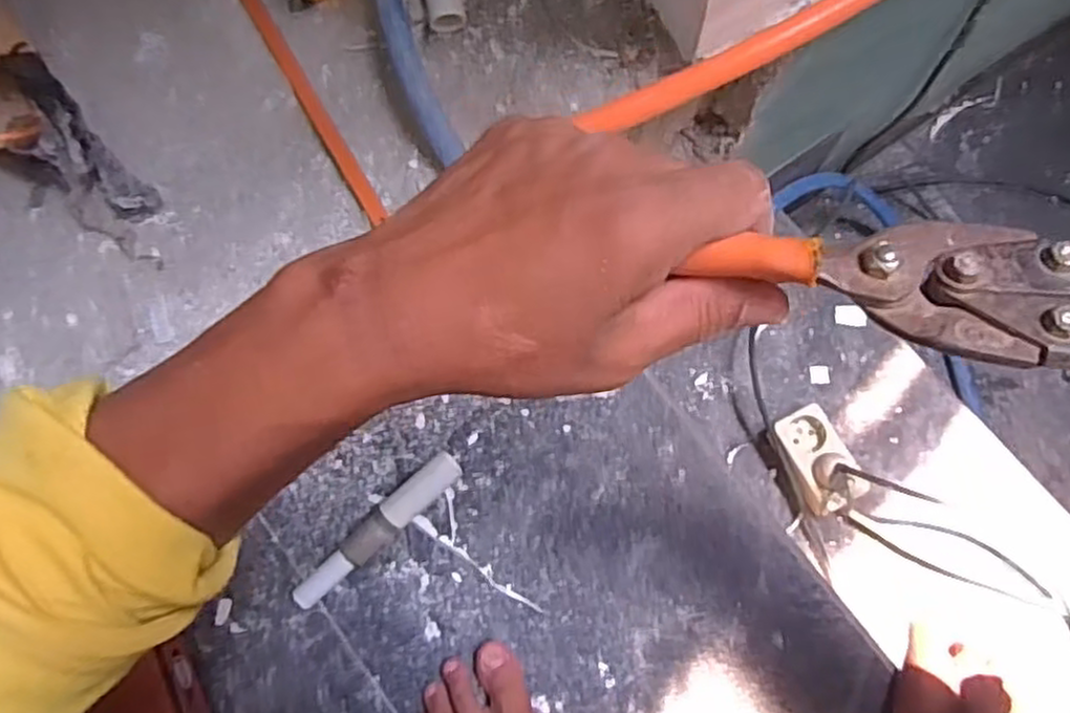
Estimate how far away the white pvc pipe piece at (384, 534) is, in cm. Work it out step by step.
Endpoints: (297, 606), (454, 458)
Real size ≈ 17.5 cm
Size in pixels = √((454 - 297)² + (606 - 458)²) = 216 px
Focal length ≈ 770 px
Distance = focal length · real size / size in pixels = 770 · 17.5 / 216 = 62.4 cm
